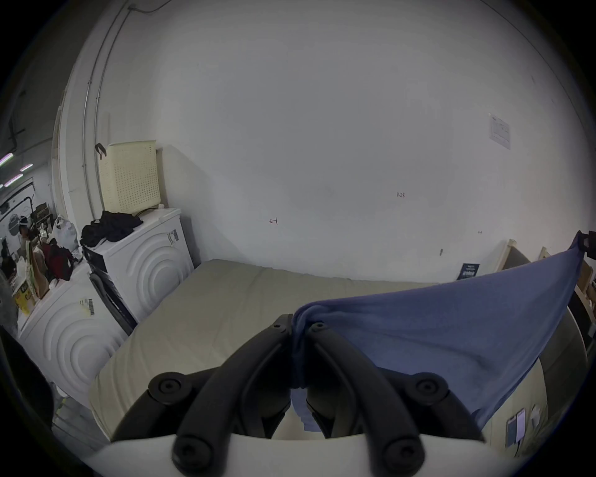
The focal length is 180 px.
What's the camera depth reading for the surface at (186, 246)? 1.05 meters
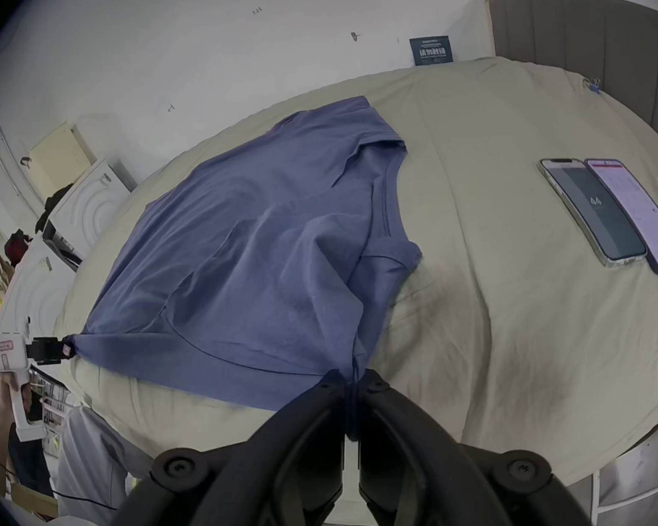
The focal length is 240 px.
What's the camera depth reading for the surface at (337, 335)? 0.14 meters
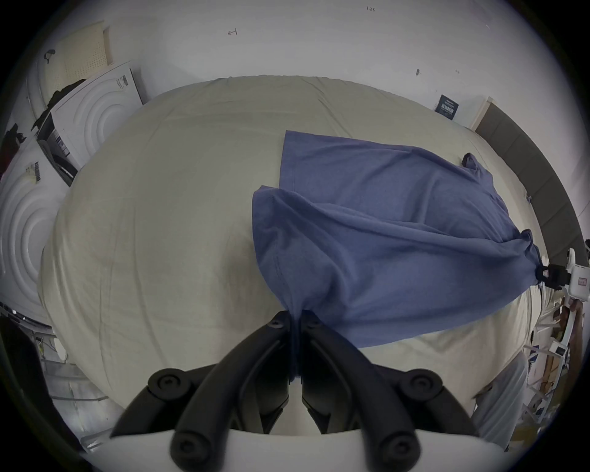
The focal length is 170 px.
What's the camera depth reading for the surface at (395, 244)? 0.17 meters
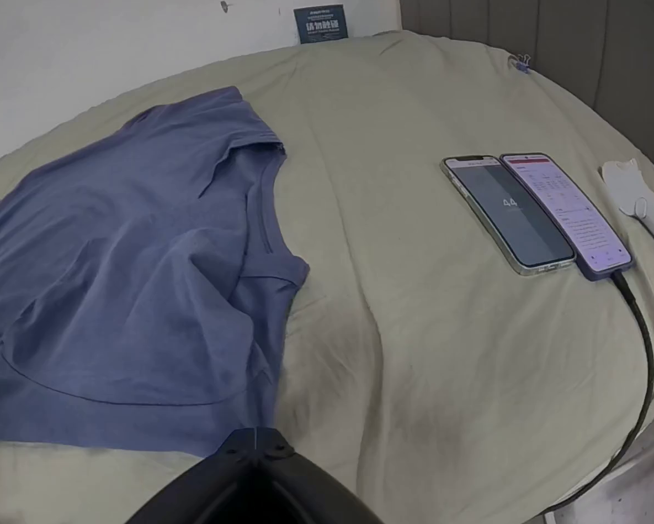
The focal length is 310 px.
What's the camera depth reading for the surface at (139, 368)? 0.16 meters
